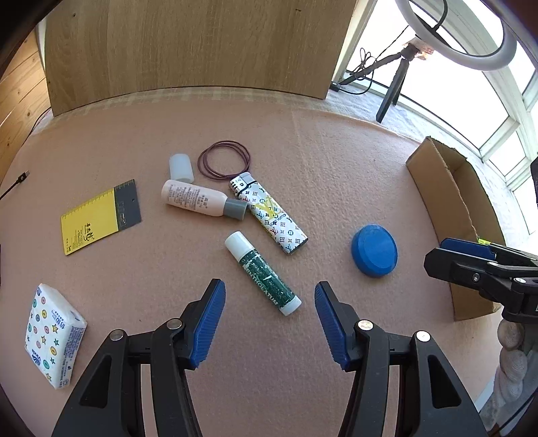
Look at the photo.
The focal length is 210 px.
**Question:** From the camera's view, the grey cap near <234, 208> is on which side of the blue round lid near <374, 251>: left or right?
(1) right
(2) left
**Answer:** (2) left

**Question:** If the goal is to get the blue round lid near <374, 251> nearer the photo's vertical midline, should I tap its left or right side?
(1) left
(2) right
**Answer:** (2) right

